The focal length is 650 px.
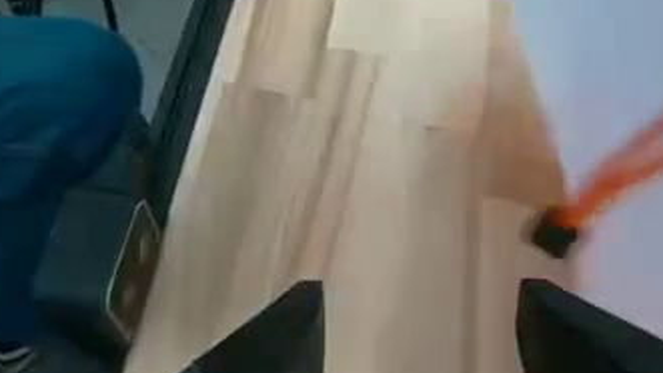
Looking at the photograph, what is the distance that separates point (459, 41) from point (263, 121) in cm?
12.2

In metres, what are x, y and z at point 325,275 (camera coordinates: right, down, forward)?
(-0.002, 0.039, 0.281)

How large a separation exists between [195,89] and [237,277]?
0.10 meters

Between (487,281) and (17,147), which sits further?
(17,147)

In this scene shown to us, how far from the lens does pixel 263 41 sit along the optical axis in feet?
1.12

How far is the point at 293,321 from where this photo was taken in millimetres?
86

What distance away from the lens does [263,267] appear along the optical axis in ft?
0.92

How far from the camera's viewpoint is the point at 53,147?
576 mm

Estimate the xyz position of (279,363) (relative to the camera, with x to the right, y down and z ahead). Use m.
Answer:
(-0.006, 0.020, 0.074)

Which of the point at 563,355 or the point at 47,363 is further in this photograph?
the point at 47,363

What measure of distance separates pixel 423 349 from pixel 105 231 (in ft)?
0.44

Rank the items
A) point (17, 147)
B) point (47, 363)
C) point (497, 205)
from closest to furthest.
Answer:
point (47, 363)
point (497, 205)
point (17, 147)

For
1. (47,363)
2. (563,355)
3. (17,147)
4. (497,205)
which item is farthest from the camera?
(17,147)

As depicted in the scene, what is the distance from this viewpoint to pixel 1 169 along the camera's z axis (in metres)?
0.57

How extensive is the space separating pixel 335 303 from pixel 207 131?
0.10 meters

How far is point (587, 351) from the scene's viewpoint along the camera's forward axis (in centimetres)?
7.8

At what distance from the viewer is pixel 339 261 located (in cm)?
28.4

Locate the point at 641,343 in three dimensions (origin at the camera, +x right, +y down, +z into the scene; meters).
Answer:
(0.038, 0.019, 0.077)

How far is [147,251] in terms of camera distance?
24.9 cm

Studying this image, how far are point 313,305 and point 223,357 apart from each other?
0.068 feet

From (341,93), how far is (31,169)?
0.37m

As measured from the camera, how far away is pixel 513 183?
0.31 m

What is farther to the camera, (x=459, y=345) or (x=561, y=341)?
(x=459, y=345)
